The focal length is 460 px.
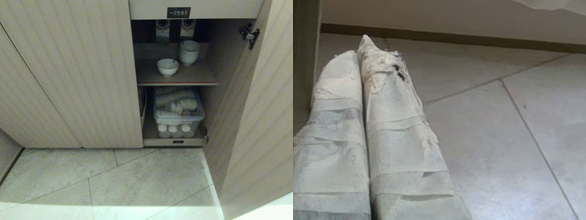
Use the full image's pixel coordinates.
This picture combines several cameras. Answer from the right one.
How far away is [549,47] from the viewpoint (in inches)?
39.87

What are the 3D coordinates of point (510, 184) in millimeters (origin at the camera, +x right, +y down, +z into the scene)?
(122, 136, 895)

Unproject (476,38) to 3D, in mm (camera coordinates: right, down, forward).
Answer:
(69, -147, 959)

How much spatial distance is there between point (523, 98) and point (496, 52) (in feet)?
0.362

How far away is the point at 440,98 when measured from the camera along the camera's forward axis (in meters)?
0.917

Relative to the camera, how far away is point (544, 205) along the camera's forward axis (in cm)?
90.1

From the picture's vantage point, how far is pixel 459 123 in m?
0.910

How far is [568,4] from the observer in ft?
2.658

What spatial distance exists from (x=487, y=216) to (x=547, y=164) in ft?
0.525

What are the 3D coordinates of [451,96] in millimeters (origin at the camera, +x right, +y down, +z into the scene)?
(19, -27, 926)

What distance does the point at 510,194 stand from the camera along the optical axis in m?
0.889

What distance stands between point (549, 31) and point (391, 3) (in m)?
0.321

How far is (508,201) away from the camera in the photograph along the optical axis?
88.3cm

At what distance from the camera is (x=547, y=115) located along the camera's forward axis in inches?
38.27

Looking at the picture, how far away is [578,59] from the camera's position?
104.3 centimetres
